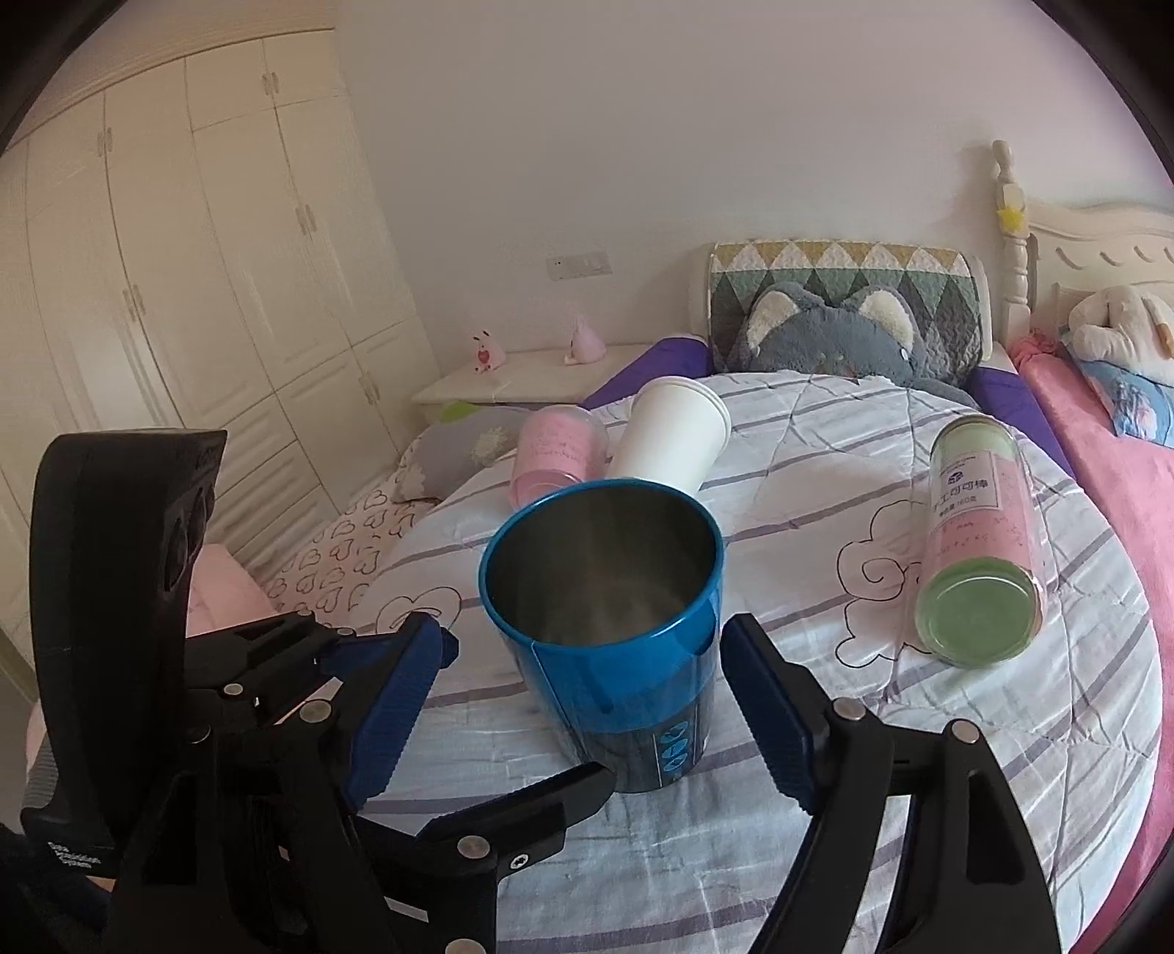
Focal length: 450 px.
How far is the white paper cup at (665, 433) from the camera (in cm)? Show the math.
Actual size ≈ 6.2 cm
Edges: (629, 420), (719, 454)
Size in pixels = √((719 − 629)² + (454 − 420)²) = 96 px
Distance = focal length × actual size / size in pixels = 450 × 6.2 / 96 = 29.1 cm
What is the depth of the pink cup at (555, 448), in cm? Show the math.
Actual size ≈ 6.9 cm
Edges: (514, 464), (604, 430)
Size in pixels = √((604 − 514)² + (464 − 430)²) = 96 px
Distance = focal length × actual size / size in pixels = 450 × 6.9 / 96 = 32.3 cm
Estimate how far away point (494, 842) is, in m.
0.08
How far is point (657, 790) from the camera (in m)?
0.15
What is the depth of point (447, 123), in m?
1.17
